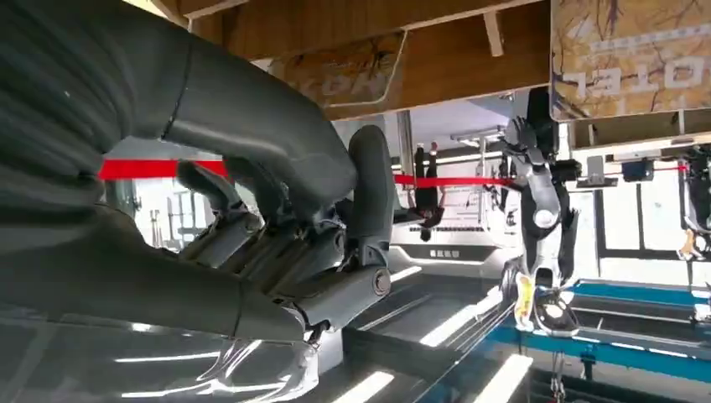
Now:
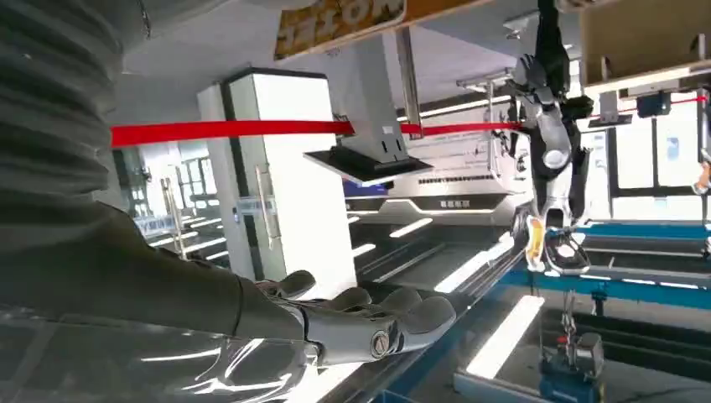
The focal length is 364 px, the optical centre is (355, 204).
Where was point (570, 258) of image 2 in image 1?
[559, 319]
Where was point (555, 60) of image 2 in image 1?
[545, 124]
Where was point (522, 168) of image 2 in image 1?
[512, 223]
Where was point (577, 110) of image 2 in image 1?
[566, 172]
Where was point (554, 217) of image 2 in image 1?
[544, 276]
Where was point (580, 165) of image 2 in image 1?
[569, 226]
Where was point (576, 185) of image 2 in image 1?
[565, 246]
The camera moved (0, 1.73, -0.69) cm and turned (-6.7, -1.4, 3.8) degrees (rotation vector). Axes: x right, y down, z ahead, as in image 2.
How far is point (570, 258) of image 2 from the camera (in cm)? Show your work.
Match in image 1: (559, 319)
Lens distortion: small
Corrected for the turn = (559, 319) rotated by (6.7, 1.4, -3.8) degrees = (571, 261)
Parallax in y = 261 - 258 = 3 px, too small to triangulate
Depth ≈ 191.0 cm
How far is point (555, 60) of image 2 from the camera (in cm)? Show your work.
Match in image 1: (545, 124)
Lens distortion: small
Corrected for the turn = (545, 124) rotated by (6.7, 1.4, -3.8) degrees = (556, 63)
Parallax in y = 63 - 60 = 3 px, too small to triangulate
Depth ≈ 169.8 cm
